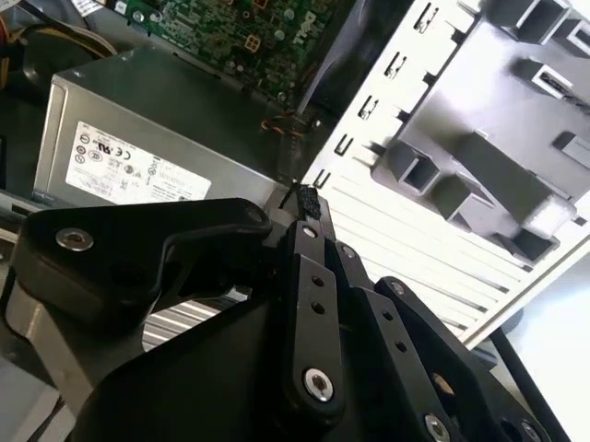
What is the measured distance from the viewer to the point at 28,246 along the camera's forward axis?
2.57 inches

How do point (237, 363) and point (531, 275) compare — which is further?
point (531, 275)

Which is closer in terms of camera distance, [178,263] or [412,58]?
[178,263]

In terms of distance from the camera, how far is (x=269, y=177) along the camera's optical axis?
21.7 cm

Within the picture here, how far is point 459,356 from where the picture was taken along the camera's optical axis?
9.0cm

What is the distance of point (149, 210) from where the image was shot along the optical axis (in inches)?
3.52

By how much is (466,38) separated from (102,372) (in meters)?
0.359

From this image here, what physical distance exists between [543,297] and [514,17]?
65.93 inches

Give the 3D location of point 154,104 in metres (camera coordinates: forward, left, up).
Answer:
(0.218, 0.084, 0.069)

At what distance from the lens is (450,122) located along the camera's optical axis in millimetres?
349

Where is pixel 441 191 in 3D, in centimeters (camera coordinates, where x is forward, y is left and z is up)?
(38.5, -15.6, 3.1)

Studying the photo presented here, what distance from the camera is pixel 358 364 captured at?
82 mm

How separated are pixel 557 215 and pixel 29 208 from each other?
1.100ft

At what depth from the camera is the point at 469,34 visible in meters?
0.310

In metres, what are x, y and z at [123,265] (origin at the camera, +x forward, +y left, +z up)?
(0.071, 0.033, -0.009)

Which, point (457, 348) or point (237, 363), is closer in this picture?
point (237, 363)

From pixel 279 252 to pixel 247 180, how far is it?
116mm

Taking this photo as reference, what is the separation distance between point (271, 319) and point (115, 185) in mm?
175

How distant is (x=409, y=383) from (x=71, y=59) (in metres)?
0.376

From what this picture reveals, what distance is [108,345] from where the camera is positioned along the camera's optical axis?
0.217 feet

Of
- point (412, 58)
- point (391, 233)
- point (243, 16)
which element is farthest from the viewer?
point (391, 233)

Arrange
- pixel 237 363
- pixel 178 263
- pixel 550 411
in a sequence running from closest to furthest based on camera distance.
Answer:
pixel 237 363 < pixel 178 263 < pixel 550 411

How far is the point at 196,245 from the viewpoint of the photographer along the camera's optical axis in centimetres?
9.1
